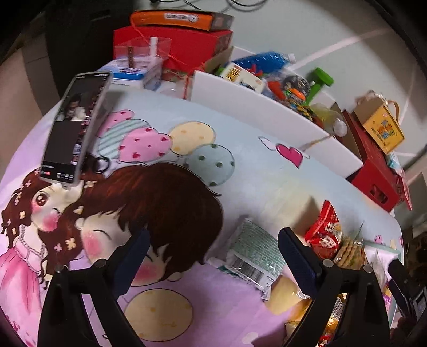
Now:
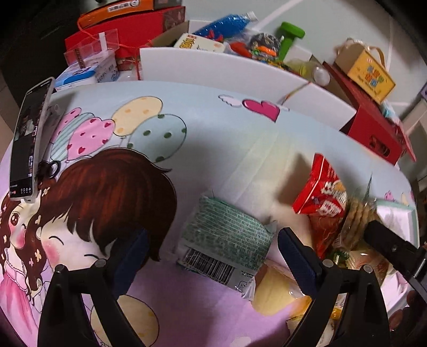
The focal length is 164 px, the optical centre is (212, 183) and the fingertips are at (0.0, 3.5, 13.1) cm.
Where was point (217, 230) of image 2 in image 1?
[255, 246]
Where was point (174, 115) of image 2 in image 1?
[225, 147]
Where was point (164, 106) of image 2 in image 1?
[216, 137]
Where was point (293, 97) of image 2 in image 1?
[314, 146]
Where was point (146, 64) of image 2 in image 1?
[197, 87]
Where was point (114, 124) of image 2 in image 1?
[171, 141]
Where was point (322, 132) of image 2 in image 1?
[332, 180]
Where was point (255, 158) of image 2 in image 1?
[281, 196]
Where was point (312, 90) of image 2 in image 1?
[331, 143]
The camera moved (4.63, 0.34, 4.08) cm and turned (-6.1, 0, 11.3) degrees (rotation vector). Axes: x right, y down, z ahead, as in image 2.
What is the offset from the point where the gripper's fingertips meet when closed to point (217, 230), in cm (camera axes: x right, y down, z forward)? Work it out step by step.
In image 1: (255, 246)
Lens distortion: too large to triangulate
Estimated depth ≈ 10.6 cm
Right of the camera = (x - centre x) · depth / focal length = (217 - 212) · 10.6 / 164 = 0.3 cm
Down from the camera = (y - centre y) · depth / focal length = (230 - 183) · 10.6 / 164 = 3.0 cm
Offset = (right, down, depth) - fingertips = (0.3, 3.0, 10.6) - (0.0, 3.5, 13.1) = (0.3, -0.5, -2.5) cm
Between the fingers? maybe
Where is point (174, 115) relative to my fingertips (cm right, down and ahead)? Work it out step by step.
In image 1: (225, 147)
Lens distortion: too large to triangulate
Estimated depth ≈ 16.8 cm
Right of the camera ≈ -4.2 cm
Down from the camera ≈ -7.6 cm
Offset = (right, down, depth) - fingertips = (-4.2, -7.6, 16.8) - (0.0, 3.5, 13.1) = (-4.2, -11.1, 3.7) cm
Between the fingers? no
